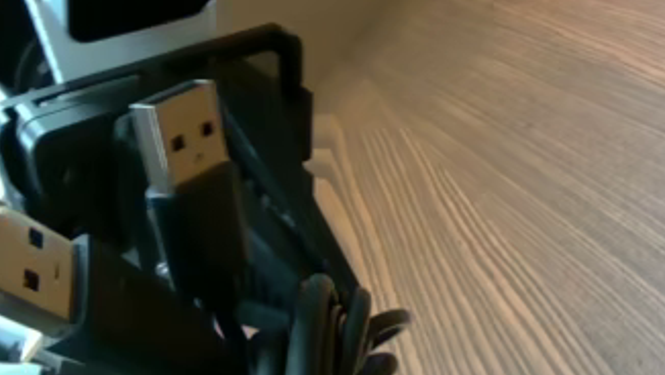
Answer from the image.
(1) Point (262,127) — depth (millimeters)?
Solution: approximately 179 millimeters
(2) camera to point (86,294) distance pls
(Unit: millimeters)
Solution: approximately 118 millimeters
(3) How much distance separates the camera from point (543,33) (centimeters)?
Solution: approximately 51.1 centimeters
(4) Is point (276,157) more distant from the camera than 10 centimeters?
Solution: yes
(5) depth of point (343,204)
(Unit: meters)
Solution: approximately 0.616 meters
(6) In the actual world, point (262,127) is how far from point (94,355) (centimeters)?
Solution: approximately 7.9 centimeters
